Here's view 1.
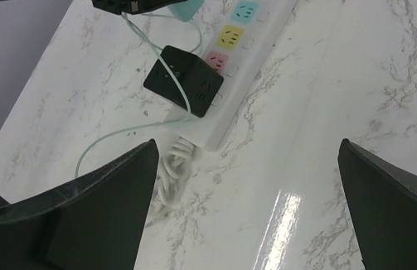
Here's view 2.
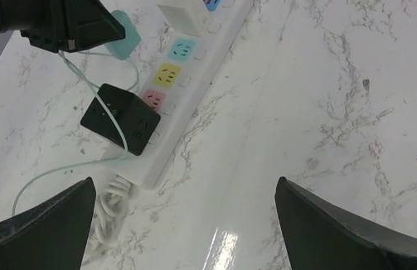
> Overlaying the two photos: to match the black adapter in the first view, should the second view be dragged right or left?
right
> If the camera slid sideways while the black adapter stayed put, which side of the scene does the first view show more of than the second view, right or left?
left
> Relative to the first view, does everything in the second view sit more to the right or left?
left
